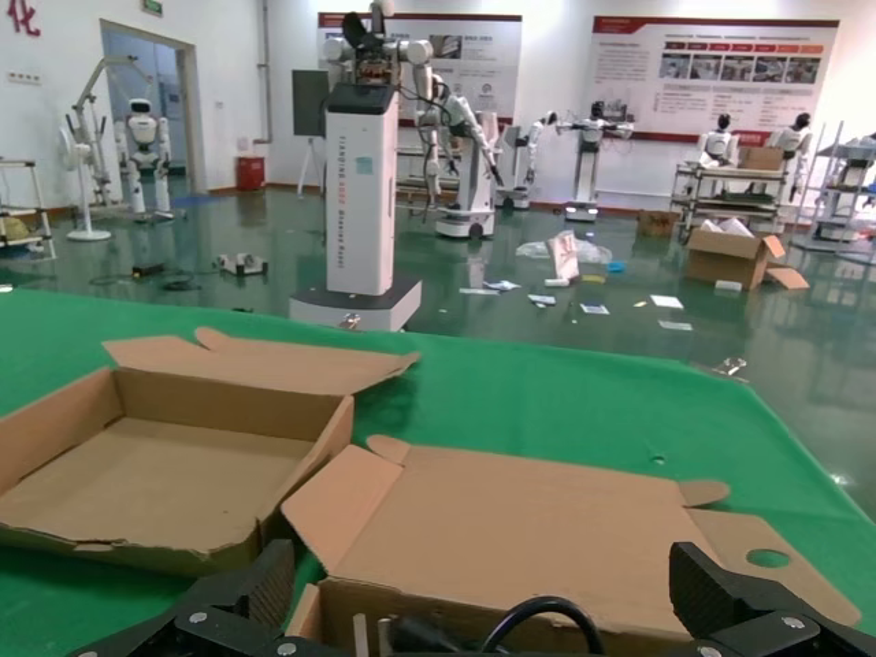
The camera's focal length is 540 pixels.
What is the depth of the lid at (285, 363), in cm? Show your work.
Physical size ~ 30.5 cm
Edges: (106, 342), (392, 377)
Apparent size = sqrt((392 - 106)**2 + (377 - 342)**2) = 288 px
Depth = focal length * physical size / apparent size = 540 * 30.5 / 288 = 57.2 cm
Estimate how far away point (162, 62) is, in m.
5.831
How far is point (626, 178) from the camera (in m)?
6.509
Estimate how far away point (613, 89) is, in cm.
626.7
